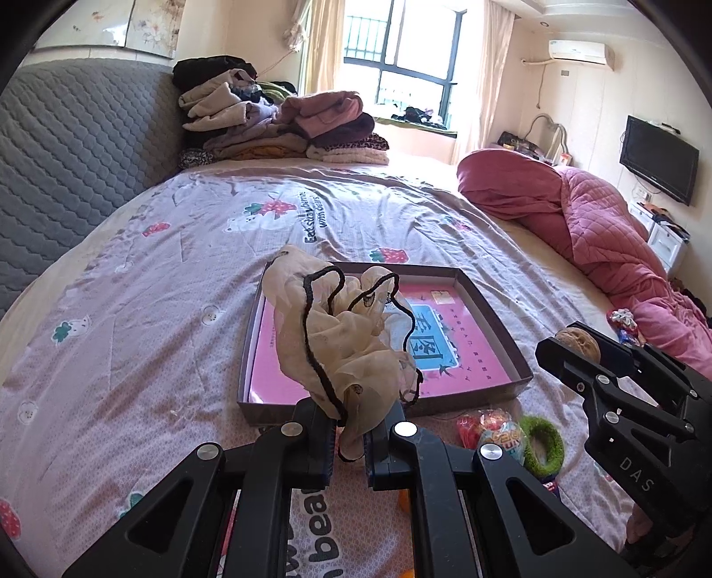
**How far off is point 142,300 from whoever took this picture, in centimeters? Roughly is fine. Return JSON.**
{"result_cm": 31}

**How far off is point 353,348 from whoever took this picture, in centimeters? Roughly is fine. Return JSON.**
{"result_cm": 9}

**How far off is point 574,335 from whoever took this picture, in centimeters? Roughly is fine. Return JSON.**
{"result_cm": 12}

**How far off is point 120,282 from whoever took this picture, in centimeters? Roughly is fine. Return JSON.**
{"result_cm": 32}

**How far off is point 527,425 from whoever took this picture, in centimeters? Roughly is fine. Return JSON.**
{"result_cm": 21}

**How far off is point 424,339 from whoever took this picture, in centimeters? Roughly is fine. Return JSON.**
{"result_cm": 33}

